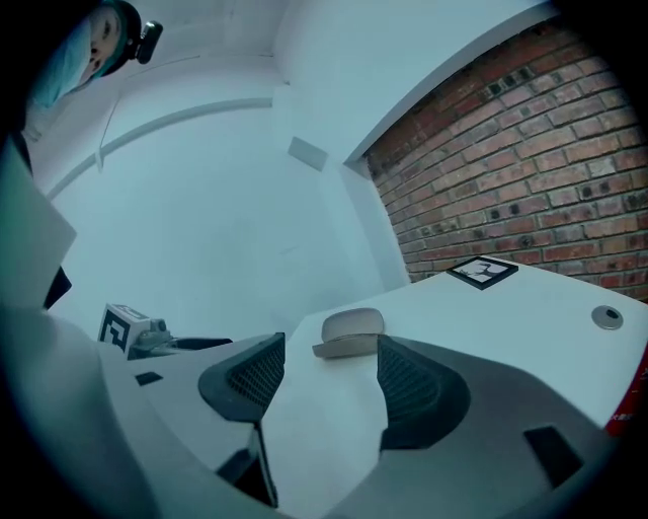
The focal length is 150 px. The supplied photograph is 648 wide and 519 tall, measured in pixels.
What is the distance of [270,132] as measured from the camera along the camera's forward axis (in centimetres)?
77.1

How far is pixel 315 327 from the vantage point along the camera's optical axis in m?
0.521

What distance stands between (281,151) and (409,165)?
0.708 m

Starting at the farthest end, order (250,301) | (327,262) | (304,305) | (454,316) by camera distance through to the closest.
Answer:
(327,262)
(304,305)
(250,301)
(454,316)

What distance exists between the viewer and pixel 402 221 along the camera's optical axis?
75.7cm

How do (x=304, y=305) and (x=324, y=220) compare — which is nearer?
(x=304, y=305)

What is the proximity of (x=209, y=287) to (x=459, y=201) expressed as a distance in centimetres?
111.7

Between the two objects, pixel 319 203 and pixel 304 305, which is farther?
pixel 319 203

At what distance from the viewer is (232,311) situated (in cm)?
60.4

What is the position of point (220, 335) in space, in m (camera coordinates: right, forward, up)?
(-0.469, 0.564, -0.345)

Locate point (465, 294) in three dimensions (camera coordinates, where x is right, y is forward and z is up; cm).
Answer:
(37.8, 32.2, -9.9)

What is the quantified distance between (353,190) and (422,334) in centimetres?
73.2

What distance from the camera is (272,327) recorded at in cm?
66.4

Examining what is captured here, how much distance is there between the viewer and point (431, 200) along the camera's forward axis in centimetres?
58.0

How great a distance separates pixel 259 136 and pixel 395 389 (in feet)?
3.748

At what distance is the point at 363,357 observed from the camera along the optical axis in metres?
0.294

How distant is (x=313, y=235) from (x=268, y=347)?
2.449 feet

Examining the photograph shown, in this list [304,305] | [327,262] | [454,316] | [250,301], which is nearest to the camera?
[454,316]

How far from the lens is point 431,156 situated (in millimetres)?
500

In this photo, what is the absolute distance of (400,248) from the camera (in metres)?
0.831

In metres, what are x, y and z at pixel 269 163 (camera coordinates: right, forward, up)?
(-0.310, 0.753, 0.528)

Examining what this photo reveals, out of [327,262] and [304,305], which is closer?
[304,305]

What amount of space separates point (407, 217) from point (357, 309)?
577mm
